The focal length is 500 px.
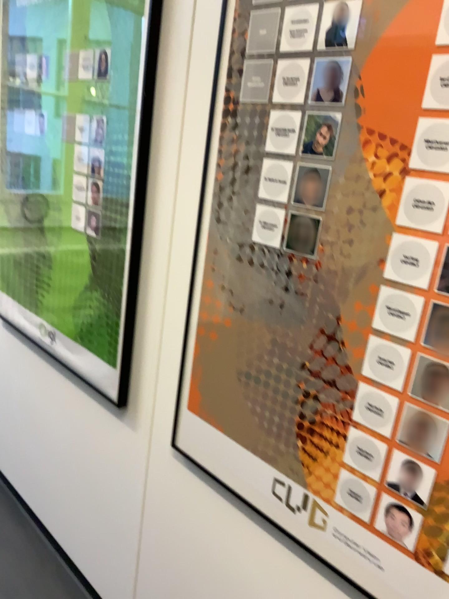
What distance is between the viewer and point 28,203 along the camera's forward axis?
5.71 feet

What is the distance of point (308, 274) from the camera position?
3.07 feet

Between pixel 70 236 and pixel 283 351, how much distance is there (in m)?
0.85

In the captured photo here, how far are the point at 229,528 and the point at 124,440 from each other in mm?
444

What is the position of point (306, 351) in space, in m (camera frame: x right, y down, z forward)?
(0.16, 0.11, 0.96)

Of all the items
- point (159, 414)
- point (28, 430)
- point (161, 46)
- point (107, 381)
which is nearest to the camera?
point (161, 46)

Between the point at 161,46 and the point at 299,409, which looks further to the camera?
the point at 161,46

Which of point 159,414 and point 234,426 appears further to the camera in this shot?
point 159,414

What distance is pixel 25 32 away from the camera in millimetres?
1604

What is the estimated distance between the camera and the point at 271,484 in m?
1.06

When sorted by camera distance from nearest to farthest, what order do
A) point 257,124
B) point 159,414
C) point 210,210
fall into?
1. point 257,124
2. point 210,210
3. point 159,414

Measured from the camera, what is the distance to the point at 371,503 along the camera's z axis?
892 mm

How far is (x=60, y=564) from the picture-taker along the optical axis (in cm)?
189

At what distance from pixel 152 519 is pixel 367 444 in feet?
2.66

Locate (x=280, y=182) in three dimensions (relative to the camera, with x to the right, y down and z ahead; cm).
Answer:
(11, -21, 96)

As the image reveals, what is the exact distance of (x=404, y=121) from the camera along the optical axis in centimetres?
78

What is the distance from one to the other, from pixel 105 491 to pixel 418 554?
1069mm

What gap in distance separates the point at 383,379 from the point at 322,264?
0.23 m

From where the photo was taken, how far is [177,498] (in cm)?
134

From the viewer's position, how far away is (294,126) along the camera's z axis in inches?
36.5

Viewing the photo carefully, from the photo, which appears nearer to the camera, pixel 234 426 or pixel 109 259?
pixel 234 426

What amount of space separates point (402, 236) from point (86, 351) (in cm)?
107

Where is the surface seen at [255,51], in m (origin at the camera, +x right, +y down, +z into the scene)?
(0.06, -0.47, 0.97)
